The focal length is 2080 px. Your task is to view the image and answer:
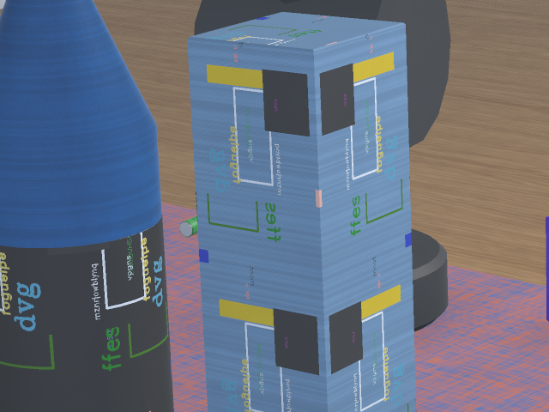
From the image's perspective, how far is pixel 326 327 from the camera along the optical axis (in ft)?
3.02

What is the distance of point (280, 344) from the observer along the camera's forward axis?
93.8cm

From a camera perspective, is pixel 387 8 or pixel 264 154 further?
pixel 387 8

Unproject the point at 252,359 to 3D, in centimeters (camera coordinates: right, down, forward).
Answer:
(-1.0, 7.0, 95.1)

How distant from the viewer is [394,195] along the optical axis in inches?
37.42

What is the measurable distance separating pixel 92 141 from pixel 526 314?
0.44 meters

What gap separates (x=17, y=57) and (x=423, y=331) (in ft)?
1.36

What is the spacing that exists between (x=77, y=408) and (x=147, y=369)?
3.1 cm

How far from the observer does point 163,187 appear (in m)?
4.20

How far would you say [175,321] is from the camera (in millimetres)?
1161

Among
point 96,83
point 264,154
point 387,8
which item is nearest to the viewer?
point 96,83

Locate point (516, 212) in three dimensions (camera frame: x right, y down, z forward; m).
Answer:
(0.454, 0.012, 3.906)

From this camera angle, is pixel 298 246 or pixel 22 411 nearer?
pixel 22 411

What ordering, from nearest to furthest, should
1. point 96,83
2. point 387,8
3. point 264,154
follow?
point 96,83 < point 264,154 < point 387,8

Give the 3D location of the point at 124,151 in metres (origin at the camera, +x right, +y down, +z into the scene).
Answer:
(-0.056, -0.020, 0.775)

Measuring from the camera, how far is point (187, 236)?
1.32m

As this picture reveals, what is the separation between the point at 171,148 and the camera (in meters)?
4.52

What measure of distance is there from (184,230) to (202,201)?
1.241ft

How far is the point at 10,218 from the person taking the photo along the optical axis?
30.44 inches

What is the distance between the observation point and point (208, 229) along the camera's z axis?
948mm

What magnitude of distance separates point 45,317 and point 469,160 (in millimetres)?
3564

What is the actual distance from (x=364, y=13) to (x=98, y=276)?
33.4 centimetres
